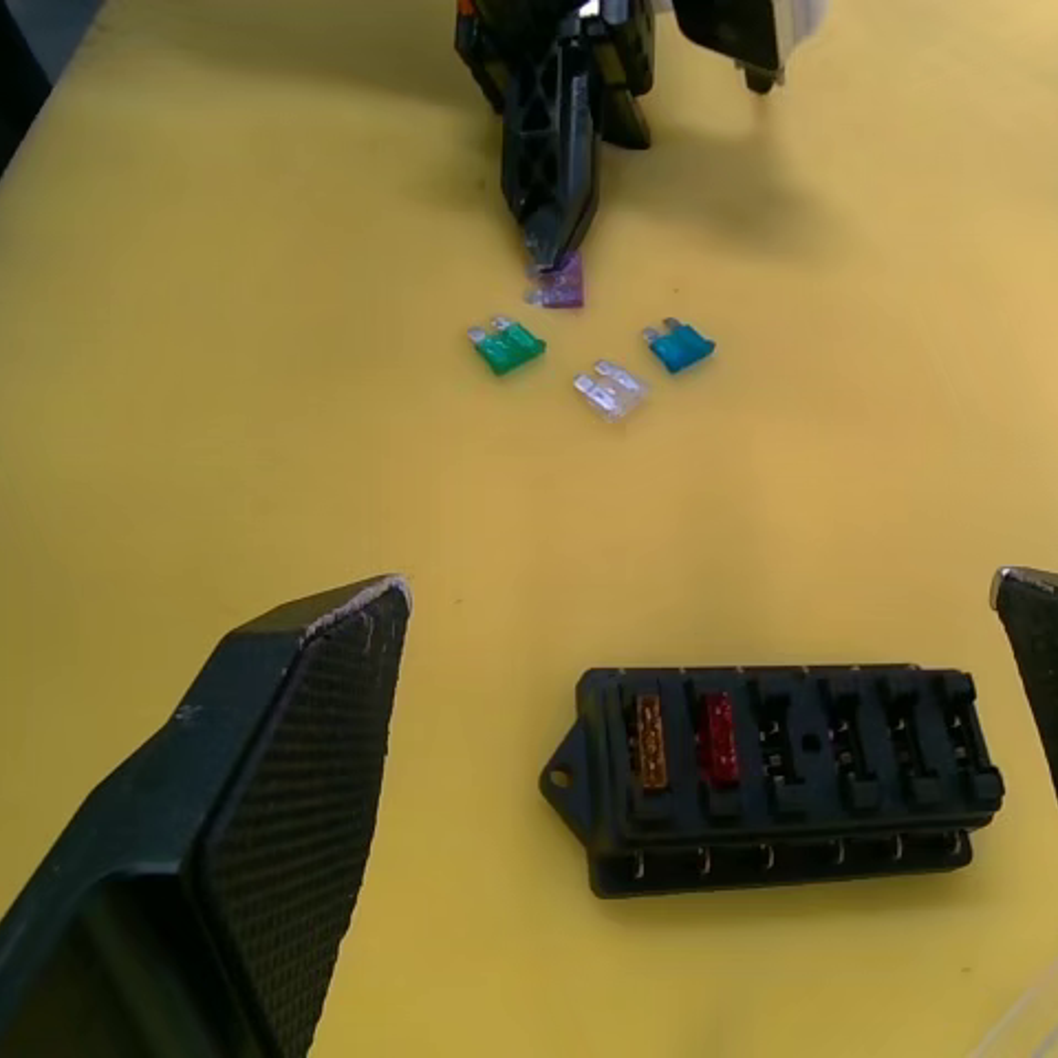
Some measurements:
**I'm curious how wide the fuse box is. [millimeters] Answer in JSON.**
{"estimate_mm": 45}

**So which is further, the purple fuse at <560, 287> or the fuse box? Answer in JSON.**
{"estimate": "purple fuse"}

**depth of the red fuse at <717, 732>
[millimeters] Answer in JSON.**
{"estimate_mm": 180}

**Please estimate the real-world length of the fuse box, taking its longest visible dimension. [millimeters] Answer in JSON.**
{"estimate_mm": 100}

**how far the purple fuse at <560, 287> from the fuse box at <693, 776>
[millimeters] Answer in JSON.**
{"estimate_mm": 157}

